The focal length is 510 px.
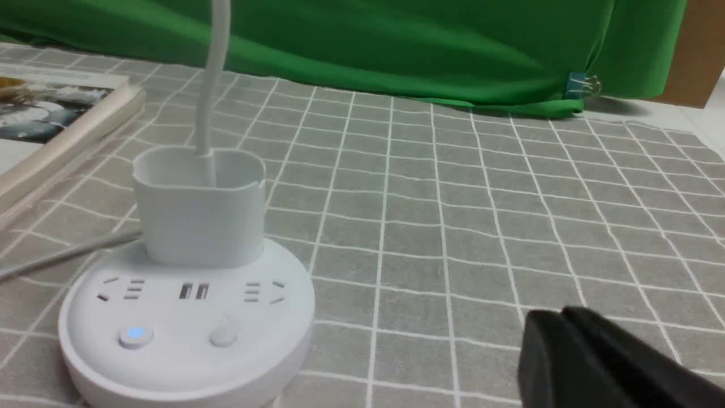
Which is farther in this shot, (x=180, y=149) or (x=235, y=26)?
(x=235, y=26)

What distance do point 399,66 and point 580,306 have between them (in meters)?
0.374

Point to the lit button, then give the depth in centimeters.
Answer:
[134, 335], 25.4 centimeters

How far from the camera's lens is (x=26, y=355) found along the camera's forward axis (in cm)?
27.0

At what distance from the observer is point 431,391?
278 millimetres

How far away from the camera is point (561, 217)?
435 millimetres

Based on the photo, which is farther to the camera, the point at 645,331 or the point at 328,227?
the point at 328,227

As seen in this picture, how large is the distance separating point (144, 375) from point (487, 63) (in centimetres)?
50.0

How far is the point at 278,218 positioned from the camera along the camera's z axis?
0.395 metres

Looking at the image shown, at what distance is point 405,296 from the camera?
337mm

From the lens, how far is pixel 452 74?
61.2 cm

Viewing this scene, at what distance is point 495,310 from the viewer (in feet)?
1.097

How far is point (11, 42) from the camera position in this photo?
25.16 inches

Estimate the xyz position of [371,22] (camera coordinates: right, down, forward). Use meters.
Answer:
(-0.002, -0.218, 0.590)

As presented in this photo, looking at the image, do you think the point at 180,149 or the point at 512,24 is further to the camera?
the point at 512,24

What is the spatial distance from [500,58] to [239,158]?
15.79 inches

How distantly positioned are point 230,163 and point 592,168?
1.222 feet

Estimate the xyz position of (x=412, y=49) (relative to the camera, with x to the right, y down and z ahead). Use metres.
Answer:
(0.045, -0.191, 0.601)
